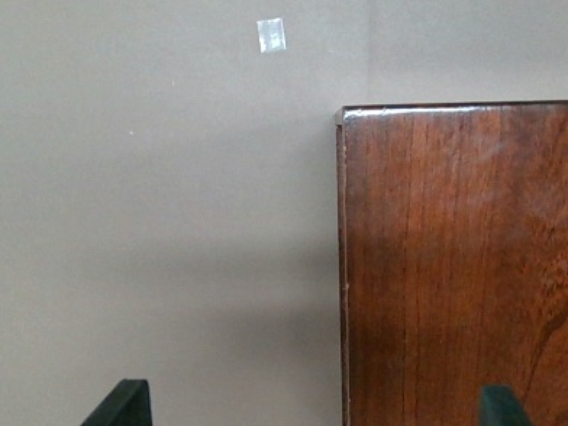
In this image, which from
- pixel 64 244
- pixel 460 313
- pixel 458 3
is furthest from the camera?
pixel 64 244

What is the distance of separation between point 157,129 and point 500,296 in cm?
35.7

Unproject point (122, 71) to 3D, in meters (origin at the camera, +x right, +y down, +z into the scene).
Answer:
(-0.154, -0.135, 0.549)

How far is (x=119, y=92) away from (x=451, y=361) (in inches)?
15.45

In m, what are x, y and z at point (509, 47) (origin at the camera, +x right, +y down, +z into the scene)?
(0.214, -0.157, 0.528)

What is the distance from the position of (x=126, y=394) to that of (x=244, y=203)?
429mm

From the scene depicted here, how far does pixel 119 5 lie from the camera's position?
540mm

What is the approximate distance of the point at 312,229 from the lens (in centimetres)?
56.2

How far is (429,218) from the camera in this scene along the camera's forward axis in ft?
1.138

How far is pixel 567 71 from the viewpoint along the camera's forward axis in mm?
528

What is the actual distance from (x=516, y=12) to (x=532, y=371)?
34.0 cm

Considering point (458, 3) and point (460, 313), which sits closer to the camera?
point (460, 313)

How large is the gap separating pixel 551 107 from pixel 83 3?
16.87 inches

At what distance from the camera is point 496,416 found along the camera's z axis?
0.411 ft

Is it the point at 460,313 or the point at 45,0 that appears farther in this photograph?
the point at 45,0

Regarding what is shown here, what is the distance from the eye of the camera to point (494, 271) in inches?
13.77

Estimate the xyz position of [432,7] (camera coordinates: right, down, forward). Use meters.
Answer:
(0.140, -0.192, 0.526)

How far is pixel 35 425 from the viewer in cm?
61.0

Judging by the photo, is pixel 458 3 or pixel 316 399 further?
pixel 316 399

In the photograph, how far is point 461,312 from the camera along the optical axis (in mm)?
355

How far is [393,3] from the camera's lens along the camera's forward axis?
527mm

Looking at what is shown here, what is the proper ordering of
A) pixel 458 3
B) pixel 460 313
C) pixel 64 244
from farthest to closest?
pixel 64 244 > pixel 458 3 > pixel 460 313

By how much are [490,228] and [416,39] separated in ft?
0.832
